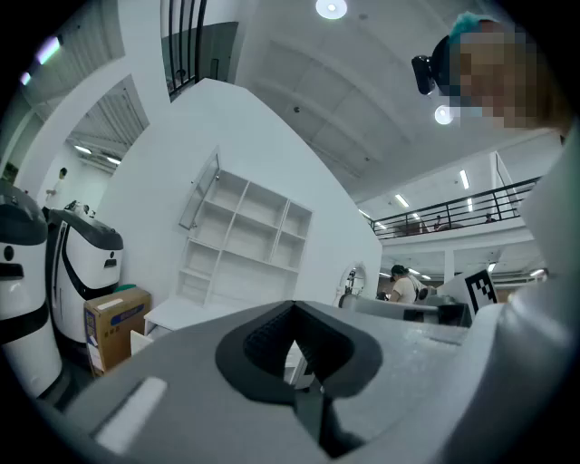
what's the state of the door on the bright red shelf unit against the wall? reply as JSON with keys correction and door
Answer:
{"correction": "the shelf unit is white, not red", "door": "open"}
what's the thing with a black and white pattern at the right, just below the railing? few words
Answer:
a square black-and-white marker
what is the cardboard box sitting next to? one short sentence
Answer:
The cardboard box is next to a white and black robot-like machine.
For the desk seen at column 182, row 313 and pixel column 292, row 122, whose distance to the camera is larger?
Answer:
pixel column 292, row 122
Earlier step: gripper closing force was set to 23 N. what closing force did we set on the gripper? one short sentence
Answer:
The gripper closing force was set to 23 N.
